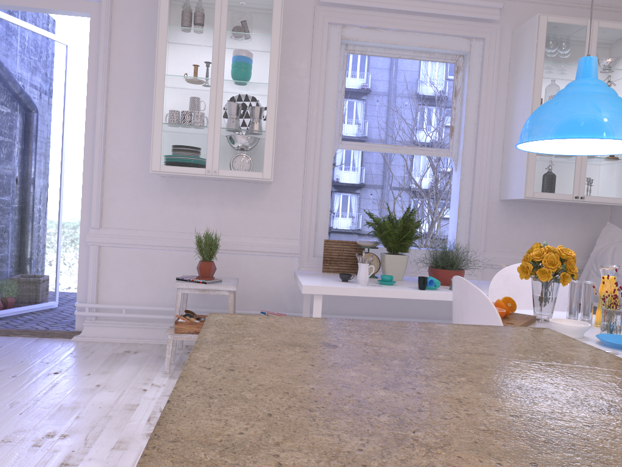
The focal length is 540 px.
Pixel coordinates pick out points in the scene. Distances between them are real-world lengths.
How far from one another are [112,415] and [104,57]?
8.41ft

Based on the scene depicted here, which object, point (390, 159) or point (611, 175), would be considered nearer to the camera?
point (611, 175)

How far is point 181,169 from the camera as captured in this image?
142 inches

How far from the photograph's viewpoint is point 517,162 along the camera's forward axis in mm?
3978

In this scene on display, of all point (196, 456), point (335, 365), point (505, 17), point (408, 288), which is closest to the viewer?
point (196, 456)

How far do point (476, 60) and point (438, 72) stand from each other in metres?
0.30

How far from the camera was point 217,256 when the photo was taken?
406 centimetres

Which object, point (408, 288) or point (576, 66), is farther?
point (576, 66)

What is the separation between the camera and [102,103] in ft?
12.8

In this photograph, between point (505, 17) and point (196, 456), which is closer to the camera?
point (196, 456)

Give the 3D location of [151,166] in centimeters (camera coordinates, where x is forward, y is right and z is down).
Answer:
(359, -106, -44)

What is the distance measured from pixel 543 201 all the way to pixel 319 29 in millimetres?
2135

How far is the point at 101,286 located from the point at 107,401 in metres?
1.39

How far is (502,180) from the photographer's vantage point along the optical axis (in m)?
4.21

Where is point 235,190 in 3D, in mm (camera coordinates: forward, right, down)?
(4045, -568, -326)

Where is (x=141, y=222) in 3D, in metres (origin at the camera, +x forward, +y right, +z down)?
(3.99, -1.26, -0.08)

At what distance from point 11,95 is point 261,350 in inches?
176

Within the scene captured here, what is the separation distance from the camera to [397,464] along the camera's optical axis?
0.42 meters

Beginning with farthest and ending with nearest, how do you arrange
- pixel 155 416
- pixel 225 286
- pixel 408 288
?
pixel 225 286, pixel 408 288, pixel 155 416

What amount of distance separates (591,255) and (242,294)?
2.71 metres

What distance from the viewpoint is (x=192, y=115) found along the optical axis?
11.8 feet

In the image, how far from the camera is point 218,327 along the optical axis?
2.85ft

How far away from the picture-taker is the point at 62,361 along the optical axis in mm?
3403
